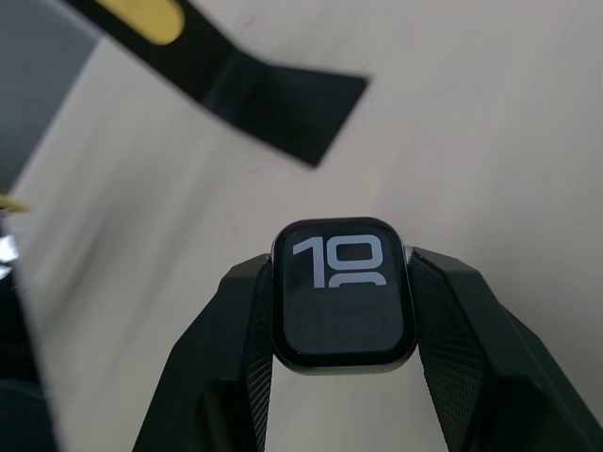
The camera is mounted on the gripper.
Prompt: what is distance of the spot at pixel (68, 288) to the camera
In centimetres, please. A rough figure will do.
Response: Close to 35cm.

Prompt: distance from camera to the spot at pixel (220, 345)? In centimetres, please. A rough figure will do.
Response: 6cm, roughly.

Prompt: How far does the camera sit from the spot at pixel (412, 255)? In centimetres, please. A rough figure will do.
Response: Estimated at 10cm.

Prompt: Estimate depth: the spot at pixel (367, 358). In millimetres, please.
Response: Maybe 81mm.

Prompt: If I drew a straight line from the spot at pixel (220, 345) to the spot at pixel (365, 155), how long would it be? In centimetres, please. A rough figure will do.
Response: Approximately 14cm.

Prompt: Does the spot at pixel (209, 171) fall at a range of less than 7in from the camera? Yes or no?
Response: no

